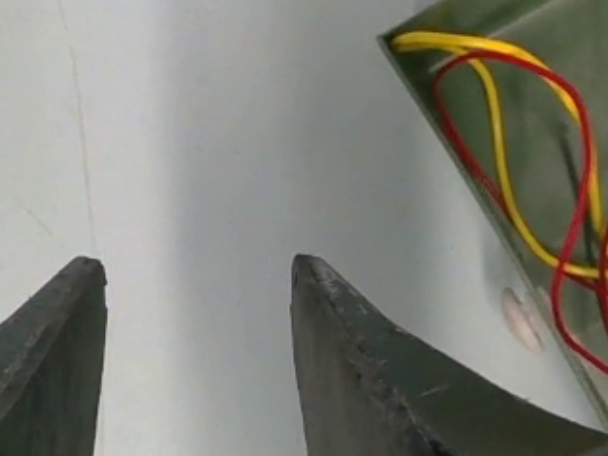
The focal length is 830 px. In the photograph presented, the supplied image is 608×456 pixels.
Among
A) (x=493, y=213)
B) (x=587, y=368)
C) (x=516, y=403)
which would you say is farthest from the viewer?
(x=587, y=368)

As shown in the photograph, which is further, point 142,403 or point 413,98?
point 142,403

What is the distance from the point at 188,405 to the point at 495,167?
14.8cm

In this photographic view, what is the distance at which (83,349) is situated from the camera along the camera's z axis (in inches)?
4.50

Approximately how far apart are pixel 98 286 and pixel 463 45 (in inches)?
7.11

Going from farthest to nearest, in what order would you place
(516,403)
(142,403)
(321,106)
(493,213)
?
1. (142,403)
2. (321,106)
3. (493,213)
4. (516,403)

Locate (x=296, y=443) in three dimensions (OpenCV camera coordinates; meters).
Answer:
(-0.004, 0.081, 0.318)

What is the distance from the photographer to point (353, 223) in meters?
0.309

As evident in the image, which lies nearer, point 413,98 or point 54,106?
point 413,98

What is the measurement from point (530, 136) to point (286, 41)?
0.094 meters

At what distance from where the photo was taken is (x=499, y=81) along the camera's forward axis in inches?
11.41

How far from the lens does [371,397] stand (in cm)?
8.6

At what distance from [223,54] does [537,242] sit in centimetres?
13.4

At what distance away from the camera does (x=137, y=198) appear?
33.0 centimetres

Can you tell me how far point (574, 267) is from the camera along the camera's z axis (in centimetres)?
28.1

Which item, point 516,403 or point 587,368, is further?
point 587,368

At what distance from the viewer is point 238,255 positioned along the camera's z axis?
0.321 m

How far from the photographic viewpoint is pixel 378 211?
1.004 feet

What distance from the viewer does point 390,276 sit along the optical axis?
306 mm

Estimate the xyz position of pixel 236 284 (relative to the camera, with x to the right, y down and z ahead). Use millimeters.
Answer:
(-27, 22, 321)

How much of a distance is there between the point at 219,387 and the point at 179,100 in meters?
0.114

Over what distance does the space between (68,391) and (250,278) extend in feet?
0.715

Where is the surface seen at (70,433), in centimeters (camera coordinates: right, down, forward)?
(-3.0, 2.6, 10.3)
